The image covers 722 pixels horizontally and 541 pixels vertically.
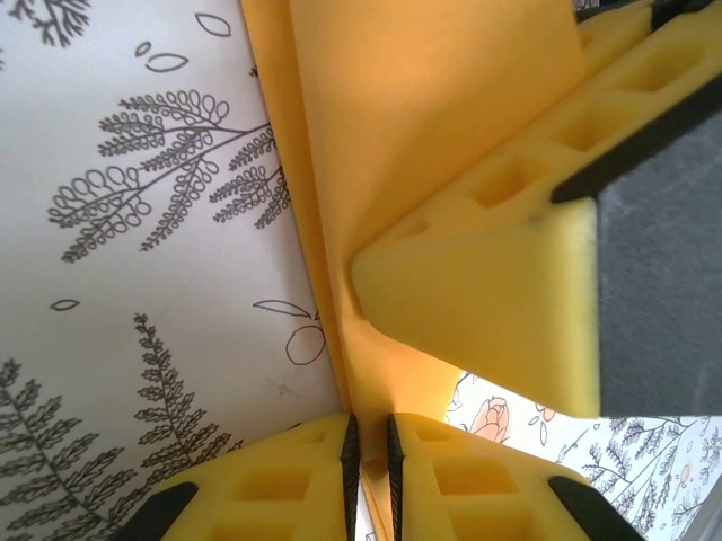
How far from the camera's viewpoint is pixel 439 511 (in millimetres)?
56

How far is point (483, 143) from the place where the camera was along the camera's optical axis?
0.073m

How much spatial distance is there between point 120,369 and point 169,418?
0.012 metres

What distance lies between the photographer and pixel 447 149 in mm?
73

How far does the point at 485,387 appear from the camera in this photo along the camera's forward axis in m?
0.120

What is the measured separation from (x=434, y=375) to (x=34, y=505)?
75 millimetres

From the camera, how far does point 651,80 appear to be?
0.061 m

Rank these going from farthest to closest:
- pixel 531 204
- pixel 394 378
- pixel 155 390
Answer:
pixel 394 378 > pixel 155 390 > pixel 531 204

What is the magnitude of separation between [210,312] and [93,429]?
25 mm

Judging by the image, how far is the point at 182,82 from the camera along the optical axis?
0.069 m

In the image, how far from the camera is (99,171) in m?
0.064

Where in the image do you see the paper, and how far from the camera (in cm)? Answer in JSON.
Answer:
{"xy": [429, 112], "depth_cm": 7.1}

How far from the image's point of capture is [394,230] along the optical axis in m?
0.074

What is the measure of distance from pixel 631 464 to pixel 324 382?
0.517ft

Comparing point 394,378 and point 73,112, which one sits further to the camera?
point 394,378

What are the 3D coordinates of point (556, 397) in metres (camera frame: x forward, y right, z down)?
(0.060, 0.026, 0.017)

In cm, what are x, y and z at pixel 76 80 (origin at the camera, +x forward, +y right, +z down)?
(6.1, -4.1, -2.7)

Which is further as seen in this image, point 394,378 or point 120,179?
point 394,378
